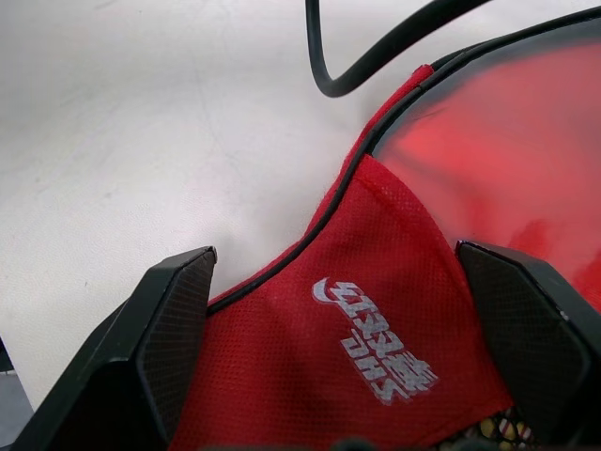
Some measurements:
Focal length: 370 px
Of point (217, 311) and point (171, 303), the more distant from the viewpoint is point (217, 311).
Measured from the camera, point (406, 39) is 78 millimeters away.
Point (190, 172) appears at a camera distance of 133 millimeters.
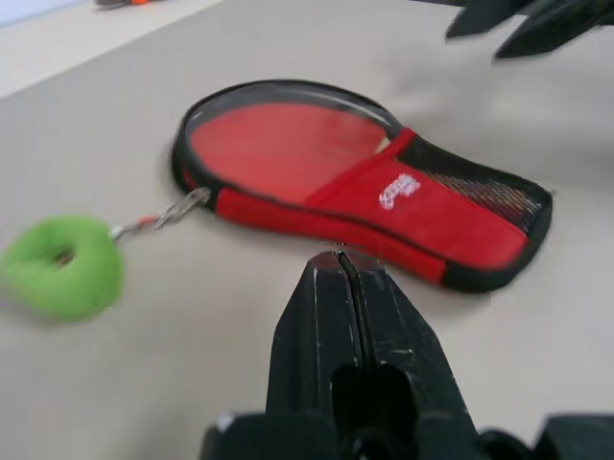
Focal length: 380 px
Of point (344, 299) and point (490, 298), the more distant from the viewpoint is point (490, 298).
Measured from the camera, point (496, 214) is 217 millimeters away.
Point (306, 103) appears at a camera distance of 302 millimeters.
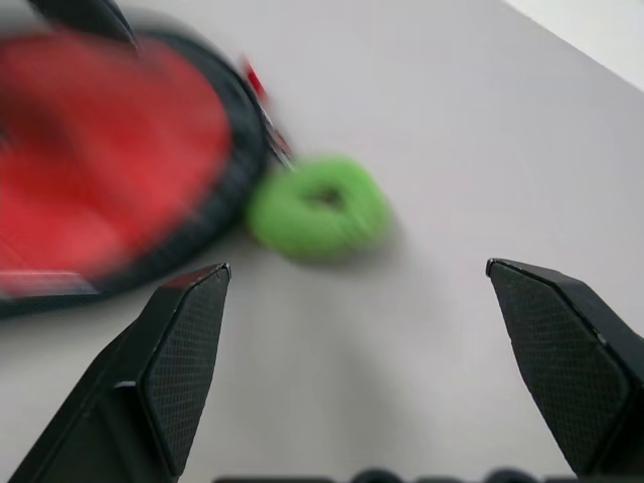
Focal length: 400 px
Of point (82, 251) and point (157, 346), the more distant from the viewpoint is point (82, 251).
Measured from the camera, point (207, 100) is 208 millimeters away.
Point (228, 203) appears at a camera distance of 182 millimeters.
